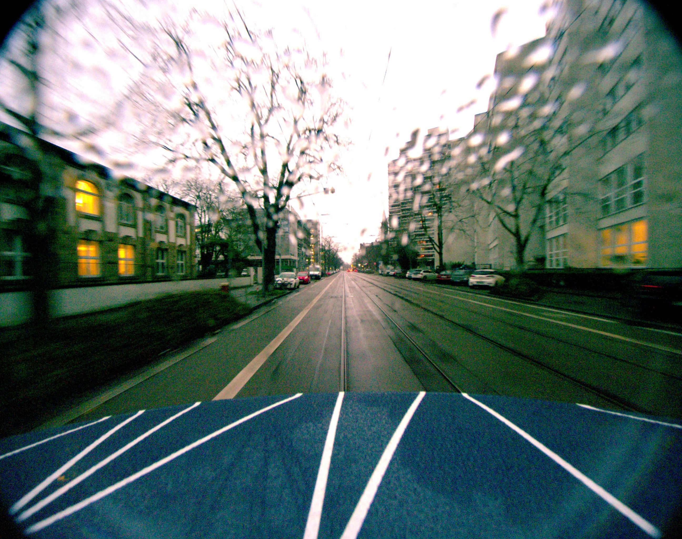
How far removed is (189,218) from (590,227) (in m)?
34.3

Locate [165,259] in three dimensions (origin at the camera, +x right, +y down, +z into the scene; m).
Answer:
(-15.04, -1.10, 20.38)

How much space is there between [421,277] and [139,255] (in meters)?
27.7

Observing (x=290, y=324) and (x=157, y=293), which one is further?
(x=157, y=293)

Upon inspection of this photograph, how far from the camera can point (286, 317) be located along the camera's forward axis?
29.1 feet

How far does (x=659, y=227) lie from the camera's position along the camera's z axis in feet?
43.1

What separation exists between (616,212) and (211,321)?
25.1m

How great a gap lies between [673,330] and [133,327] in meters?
13.8

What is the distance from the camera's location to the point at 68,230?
1294cm

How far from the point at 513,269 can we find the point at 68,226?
3679cm

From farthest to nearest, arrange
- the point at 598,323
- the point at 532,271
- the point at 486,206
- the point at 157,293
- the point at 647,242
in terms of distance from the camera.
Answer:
the point at 486,206 > the point at 532,271 > the point at 647,242 > the point at 157,293 > the point at 598,323

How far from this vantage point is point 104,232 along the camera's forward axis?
15022mm

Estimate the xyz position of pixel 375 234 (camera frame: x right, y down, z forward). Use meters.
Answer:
(7.24, -8.10, 52.25)

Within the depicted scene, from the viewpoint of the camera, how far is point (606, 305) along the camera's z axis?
1036 centimetres

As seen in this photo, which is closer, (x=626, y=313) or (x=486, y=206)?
(x=626, y=313)

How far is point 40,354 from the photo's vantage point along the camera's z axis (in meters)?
3.82

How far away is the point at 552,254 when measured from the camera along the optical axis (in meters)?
23.8

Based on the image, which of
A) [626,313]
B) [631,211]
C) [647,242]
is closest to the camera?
[626,313]

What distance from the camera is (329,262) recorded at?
79445mm

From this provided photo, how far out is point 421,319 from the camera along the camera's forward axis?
7.83 meters

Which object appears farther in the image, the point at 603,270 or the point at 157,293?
the point at 603,270

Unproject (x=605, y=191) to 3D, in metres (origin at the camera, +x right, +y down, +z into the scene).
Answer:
(19.76, -6.07, 17.97)

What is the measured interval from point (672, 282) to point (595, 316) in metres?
2.02
